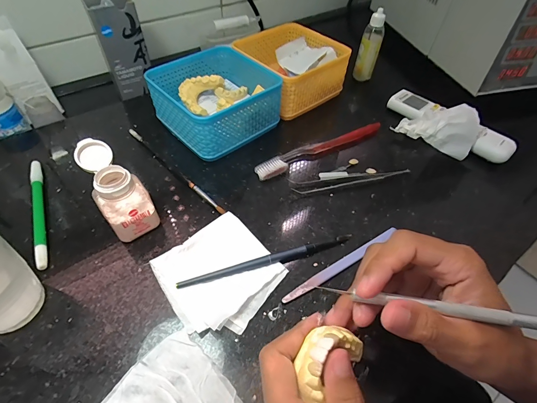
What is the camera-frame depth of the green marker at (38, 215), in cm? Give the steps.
Opposite edges: (36, 160), (42, 270)
True size parallel to the image plane ≈ 11.2 cm
Size in pixels = √((42 − 36)² + (270 − 160)²) = 110 px
Focal length ≈ 300 px
Distance = focal length × true size / size in pixels = 300 × 11.2 / 110 = 30.5 cm
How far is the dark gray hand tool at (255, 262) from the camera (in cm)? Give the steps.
Opposite edges: (175, 285), (348, 239)
True size parallel to the image plane ≈ 16.5 cm
Size in pixels = √((348 − 175)² + (285 − 239)²) = 179 px
Distance = focal length × true size / size in pixels = 300 × 16.5 / 179 = 27.7 cm
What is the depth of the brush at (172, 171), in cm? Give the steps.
Opposite edges: (128, 130), (223, 213)
True size parallel to the image plane ≈ 14.7 cm
Size in pixels = √((223 − 128)² + (213 − 130)²) = 126 px
Distance = focal length × true size / size in pixels = 300 × 14.7 / 126 = 35.0 cm
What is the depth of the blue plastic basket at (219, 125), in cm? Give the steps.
Opposite edges: (158, 119), (280, 76)
True size parallel to the image plane ≈ 16.9 cm
Size in pixels = √((280 − 158)² + (119 − 76)²) = 129 px
Distance = focal length × true size / size in pixels = 300 × 16.9 / 129 = 39.3 cm
